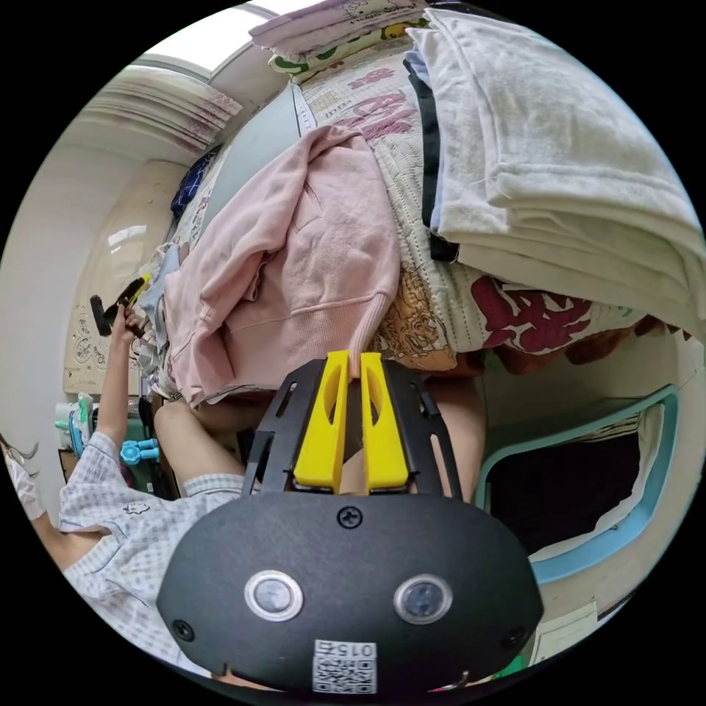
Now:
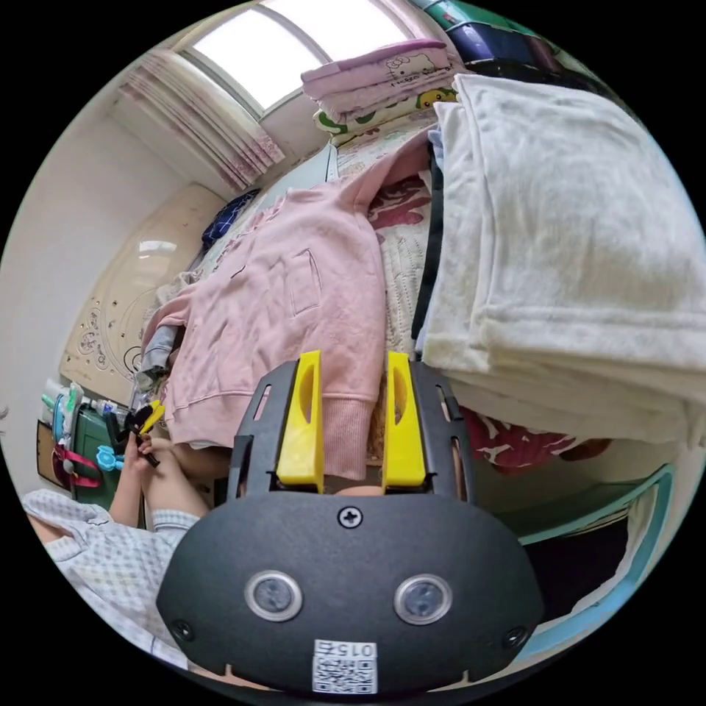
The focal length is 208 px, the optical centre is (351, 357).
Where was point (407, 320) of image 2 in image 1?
[414, 211]
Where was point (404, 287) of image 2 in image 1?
[405, 184]
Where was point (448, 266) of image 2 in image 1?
[453, 151]
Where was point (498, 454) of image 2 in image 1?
[522, 333]
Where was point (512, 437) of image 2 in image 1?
[533, 315]
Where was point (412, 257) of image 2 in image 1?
[408, 158]
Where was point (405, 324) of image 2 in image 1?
[413, 215]
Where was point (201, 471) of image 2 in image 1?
[224, 425]
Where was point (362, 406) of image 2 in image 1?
[386, 294]
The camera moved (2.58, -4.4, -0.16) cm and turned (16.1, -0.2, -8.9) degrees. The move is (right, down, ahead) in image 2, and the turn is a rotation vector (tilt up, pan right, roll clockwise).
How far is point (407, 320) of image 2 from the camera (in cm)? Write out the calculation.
In image 1: (414, 211)
Lens distortion: too large to triangulate
Estimated depth ~ 21.1 cm
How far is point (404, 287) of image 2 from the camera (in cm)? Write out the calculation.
In image 1: (405, 184)
Lens distortion: too large to triangulate
Estimated depth ~ 22.6 cm
